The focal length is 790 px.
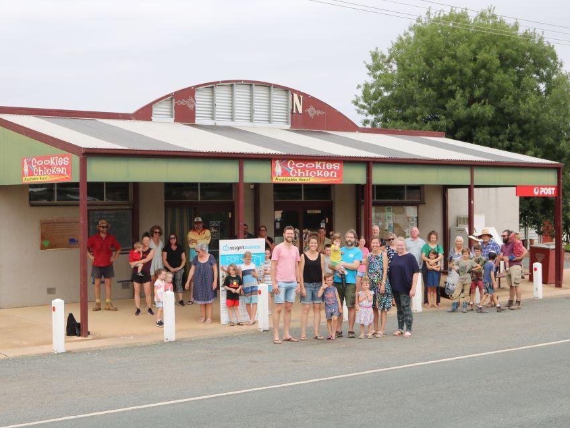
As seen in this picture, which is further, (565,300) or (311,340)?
(565,300)

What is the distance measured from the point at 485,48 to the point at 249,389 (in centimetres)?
2724

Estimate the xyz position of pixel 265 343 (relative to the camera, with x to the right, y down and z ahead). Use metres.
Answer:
(-0.31, 2.07, 12.56)

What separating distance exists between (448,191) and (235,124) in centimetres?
765

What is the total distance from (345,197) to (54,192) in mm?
8074

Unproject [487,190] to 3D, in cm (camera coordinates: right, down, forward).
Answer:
(634, -73, 2475)

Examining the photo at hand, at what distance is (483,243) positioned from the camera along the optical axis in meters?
17.6

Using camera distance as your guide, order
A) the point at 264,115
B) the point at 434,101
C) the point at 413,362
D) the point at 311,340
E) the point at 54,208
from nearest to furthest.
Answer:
1. the point at 413,362
2. the point at 311,340
3. the point at 54,208
4. the point at 264,115
5. the point at 434,101

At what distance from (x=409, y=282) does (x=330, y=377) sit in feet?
11.0

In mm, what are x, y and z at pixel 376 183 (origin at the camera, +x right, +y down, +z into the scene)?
(2025, -678, 17389)

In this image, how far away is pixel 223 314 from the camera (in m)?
14.4

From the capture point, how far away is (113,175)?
13510 millimetres

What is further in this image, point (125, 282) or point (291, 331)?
point (125, 282)

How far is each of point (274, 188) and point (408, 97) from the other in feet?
54.3

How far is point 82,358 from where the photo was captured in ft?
37.0

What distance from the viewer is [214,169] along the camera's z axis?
1500 cm

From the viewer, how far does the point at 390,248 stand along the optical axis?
13.2 metres

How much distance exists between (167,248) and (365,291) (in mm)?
5037

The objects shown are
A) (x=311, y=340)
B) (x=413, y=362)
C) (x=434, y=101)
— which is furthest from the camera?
(x=434, y=101)

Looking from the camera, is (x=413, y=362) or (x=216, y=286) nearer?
(x=413, y=362)

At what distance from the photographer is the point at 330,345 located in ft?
39.7

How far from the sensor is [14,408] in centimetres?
809

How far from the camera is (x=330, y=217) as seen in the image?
70.3 feet
